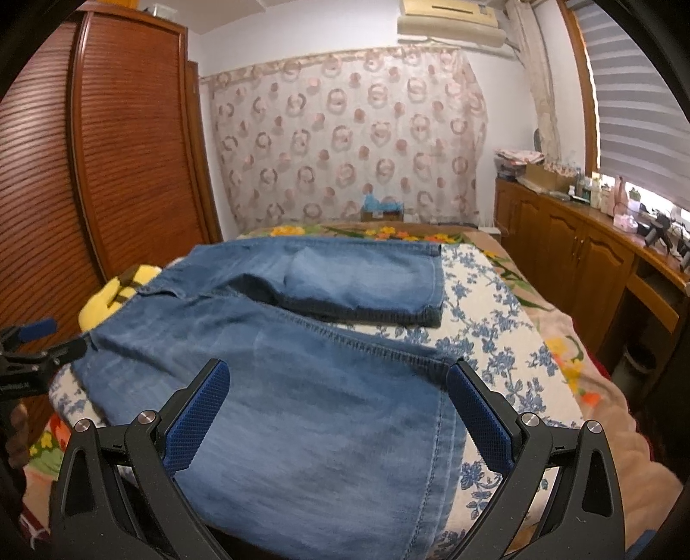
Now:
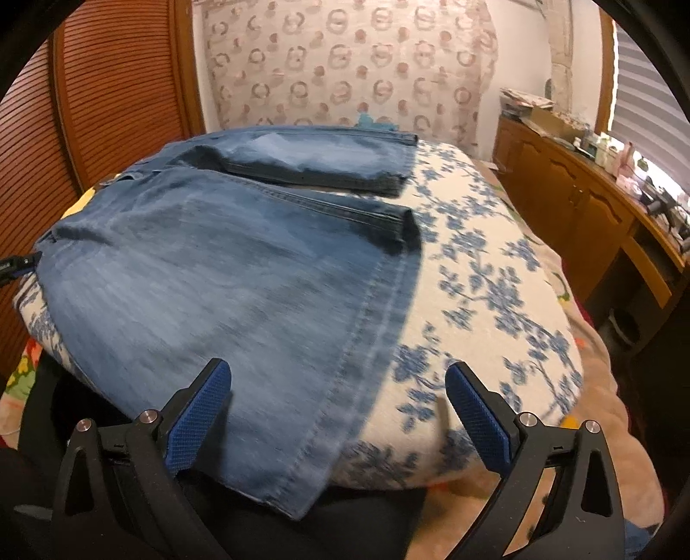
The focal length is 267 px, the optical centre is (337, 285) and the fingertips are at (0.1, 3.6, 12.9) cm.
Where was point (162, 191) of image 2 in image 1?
[220, 324]
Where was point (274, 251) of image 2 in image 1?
[353, 400]
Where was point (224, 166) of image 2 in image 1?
[277, 300]
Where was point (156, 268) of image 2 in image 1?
[239, 412]
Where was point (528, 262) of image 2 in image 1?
[548, 368]
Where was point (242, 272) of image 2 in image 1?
[332, 421]
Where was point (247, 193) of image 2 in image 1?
[312, 338]
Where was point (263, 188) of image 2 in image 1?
[325, 330]
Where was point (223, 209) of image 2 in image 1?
[298, 359]
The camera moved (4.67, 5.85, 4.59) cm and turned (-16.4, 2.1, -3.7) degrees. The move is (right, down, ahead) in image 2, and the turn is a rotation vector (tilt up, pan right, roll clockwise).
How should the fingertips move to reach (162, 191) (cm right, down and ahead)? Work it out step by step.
Match in image 1: (220, 324)
Lens distortion: too large to triangulate
Depth by eye: about 23.5 cm
Right of the camera: about -19.4 cm
Down from the camera: about -10.5 cm
From the fingertips = (right, down, depth) - fingertips = (-19.4, -10.5, 23.5) - (0.1, 3.6, 12.9) = (-19.5, -14.1, 10.6) cm
Between the fingers? no
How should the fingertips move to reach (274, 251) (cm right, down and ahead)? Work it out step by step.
Match in image 1: (353, 400)
Lens distortion: too large to triangulate
Depth by eye: about 18.2 cm
Right of the camera: about -4.5 cm
Down from the camera: about -2.4 cm
From the fingertips = (right, down, depth) - fingertips = (-4.5, -2.4, 18.2) - (0.1, 3.6, 12.9) = (-4.6, -6.0, 5.3) cm
Between the fingers? no
